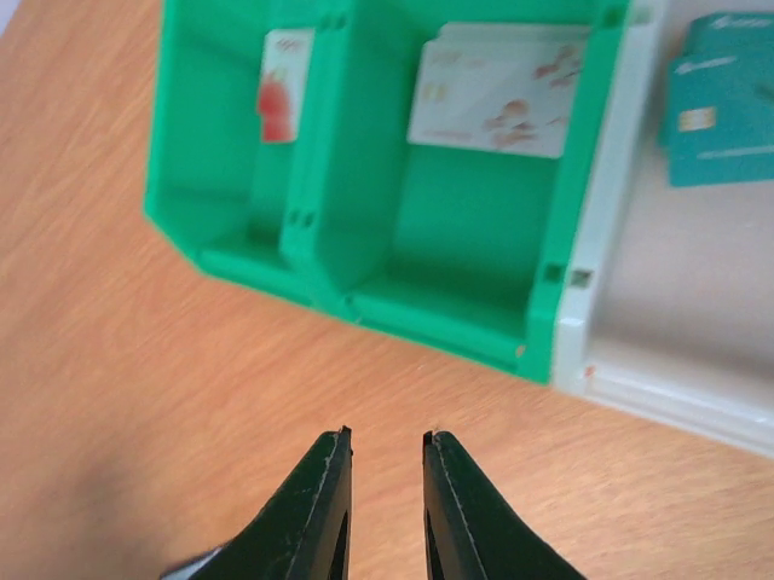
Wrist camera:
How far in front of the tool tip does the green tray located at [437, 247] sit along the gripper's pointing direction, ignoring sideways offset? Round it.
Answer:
Estimated 18 cm.
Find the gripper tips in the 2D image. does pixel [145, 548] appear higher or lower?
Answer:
In the 2D image, pixel [145, 548] appears lower than the gripper tips.
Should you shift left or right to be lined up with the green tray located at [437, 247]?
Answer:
My answer: right.
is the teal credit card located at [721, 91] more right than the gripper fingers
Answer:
yes
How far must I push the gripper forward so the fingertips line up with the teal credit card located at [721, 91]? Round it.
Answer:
Around 13 cm forward.
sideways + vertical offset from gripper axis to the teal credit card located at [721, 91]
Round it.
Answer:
It's 13 cm right and 6 cm up in the gripper's frame.
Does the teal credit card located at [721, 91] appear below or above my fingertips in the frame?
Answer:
The teal credit card located at [721, 91] appears above the fingertips in the frame.
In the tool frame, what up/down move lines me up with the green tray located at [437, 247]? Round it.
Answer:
In the gripper's frame, the vertical correction needed to align with the green tray located at [437, 247] is 3 cm down.
